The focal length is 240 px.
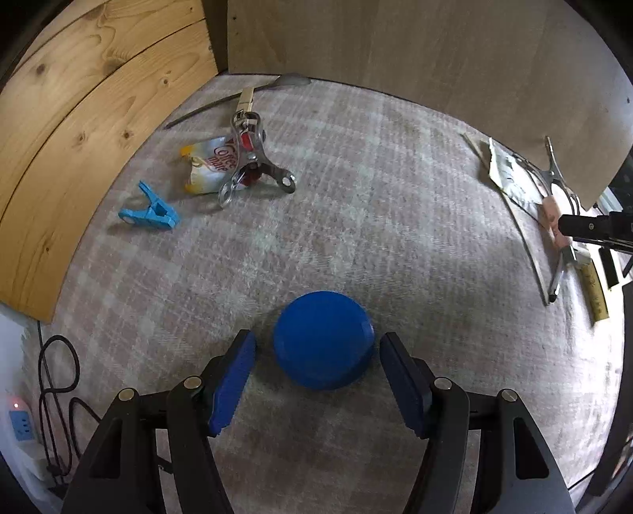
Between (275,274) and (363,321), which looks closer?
(363,321)

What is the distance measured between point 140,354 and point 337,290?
131 millimetres

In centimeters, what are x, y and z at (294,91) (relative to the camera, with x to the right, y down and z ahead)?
(-2.3, -18.3, 20.6)

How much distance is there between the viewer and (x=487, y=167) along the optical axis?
178mm

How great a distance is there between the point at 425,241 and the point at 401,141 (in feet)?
0.323

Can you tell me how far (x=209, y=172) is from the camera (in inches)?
5.92

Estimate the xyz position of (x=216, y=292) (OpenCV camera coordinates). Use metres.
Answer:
(-0.058, 0.015, 0.133)

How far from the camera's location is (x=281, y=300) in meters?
0.133

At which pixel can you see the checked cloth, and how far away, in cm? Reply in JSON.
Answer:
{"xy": [356, 178], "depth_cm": 16.5}

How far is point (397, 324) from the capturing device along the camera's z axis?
0.429ft

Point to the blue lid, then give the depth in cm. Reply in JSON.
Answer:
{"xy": [323, 340], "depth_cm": 11.1}

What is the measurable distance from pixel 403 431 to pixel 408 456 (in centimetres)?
1.9

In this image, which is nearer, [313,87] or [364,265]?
[364,265]

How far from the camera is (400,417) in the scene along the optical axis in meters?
0.111

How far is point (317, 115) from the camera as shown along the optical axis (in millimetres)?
191

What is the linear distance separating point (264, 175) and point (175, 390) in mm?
145

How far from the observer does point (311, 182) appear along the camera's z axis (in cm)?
16.2

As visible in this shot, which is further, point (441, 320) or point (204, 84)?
point (204, 84)

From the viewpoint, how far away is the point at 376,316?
132 millimetres
